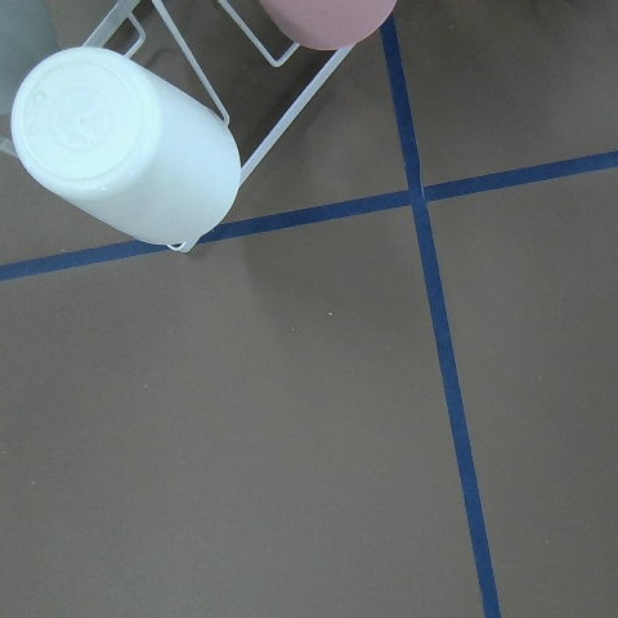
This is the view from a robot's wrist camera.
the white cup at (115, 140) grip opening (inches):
2
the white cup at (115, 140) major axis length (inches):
4
